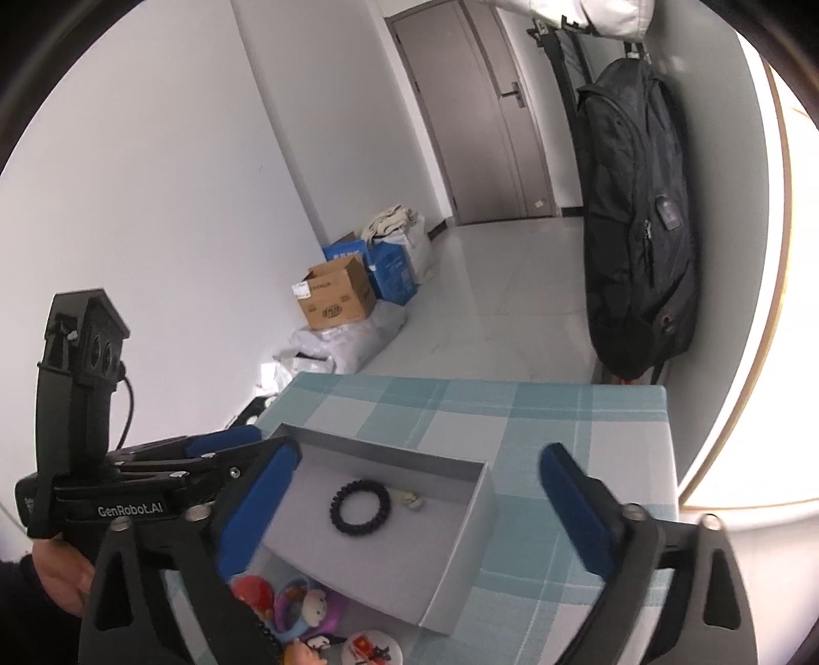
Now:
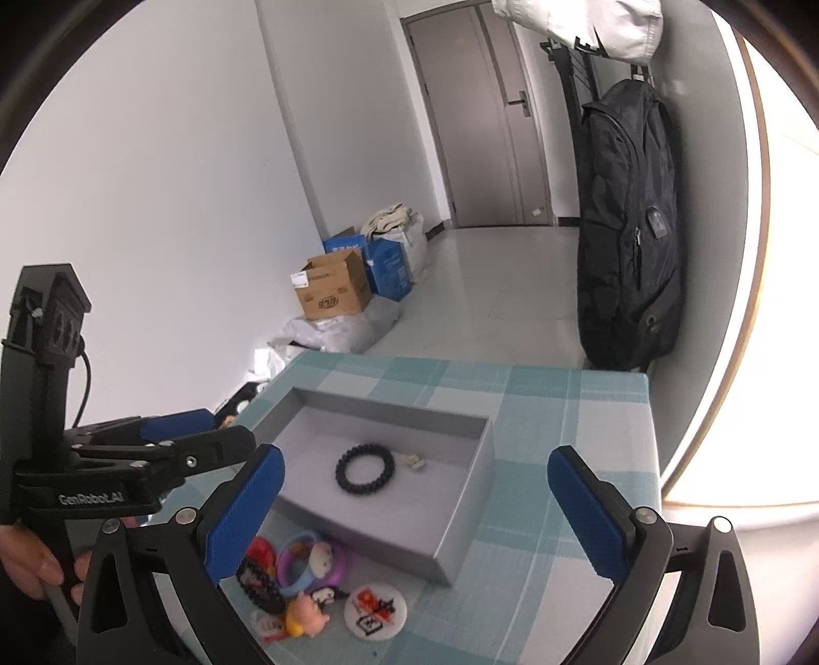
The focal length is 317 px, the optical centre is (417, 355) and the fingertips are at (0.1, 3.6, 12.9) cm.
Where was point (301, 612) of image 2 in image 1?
[297, 659]
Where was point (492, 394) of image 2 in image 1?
[496, 417]
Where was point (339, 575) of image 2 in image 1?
[334, 622]
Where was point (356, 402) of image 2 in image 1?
[346, 441]
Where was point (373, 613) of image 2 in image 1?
[369, 660]
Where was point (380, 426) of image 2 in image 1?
[374, 465]
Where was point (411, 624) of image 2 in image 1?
out of view
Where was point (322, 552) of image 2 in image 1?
[316, 600]
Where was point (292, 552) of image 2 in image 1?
[288, 596]
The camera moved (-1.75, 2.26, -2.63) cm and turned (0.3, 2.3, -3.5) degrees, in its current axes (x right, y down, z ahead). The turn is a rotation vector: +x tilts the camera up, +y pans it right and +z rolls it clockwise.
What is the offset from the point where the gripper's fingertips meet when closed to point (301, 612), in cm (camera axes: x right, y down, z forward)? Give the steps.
In image 1: (297, 659)
Lens distortion: too large to triangulate
Estimated depth ≈ 13.2 cm
Right of the camera ≈ -6.9 cm
Down from the camera ≈ 15.3 cm
From the fingertips = (right, down, depth) − fingertips = (-6.9, 15.3, 13.2) − (0.1, 3.6, 12.9) = (-7.0, 11.7, 0.3) cm
Is that point where the fingertips would close? no
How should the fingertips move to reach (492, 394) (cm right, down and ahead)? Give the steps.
In image 1: (496, 417)
Lens distortion: too large to triangulate
Estimated depth ≈ 29.5 cm
Right of the camera ≈ 7.2 cm
Down from the camera ≈ 3.7 cm
From the fingertips = (right, down, depth) − fingertips = (7.2, 3.7, 29.5) − (0.1, 3.6, 12.9) = (7.1, 0.1, 16.6) cm
Is that point where the fingertips would close? no
